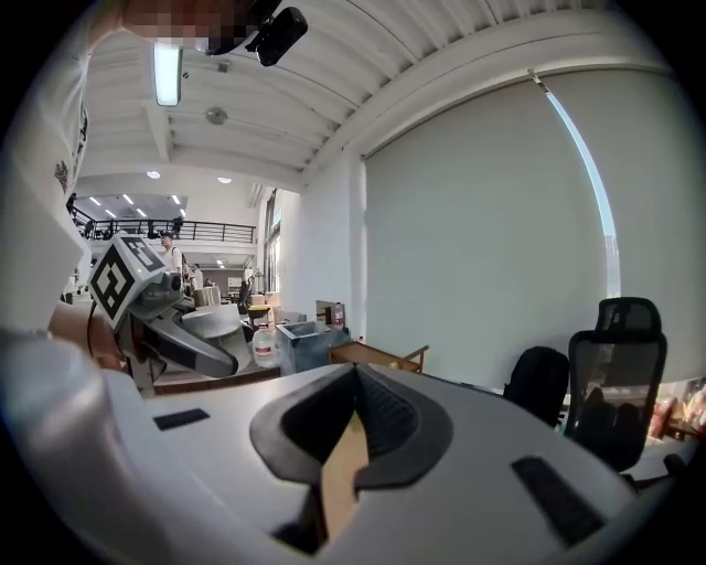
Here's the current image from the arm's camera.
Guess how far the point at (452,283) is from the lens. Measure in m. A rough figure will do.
In this image, the depth of the point at (452,283) is roughly 1.1 metres.
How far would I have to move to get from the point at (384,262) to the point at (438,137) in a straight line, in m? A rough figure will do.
As the crow flies, the point at (384,262) to the point at (438,137) is 1.2 metres.
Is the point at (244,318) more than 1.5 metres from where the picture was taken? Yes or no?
Yes
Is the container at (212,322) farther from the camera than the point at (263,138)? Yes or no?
No
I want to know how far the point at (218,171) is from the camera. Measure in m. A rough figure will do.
The range from the camera to the point at (218,171) is 1.7 metres.
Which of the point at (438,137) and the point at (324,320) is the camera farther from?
Out of the point at (438,137) and the point at (324,320), the one further from the camera is the point at (324,320).
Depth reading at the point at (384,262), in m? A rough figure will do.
The point at (384,262) has a depth from the camera of 1.5 metres.
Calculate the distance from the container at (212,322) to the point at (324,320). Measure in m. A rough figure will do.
The container at (212,322) and the point at (324,320) sit about 1.7 metres from each other.
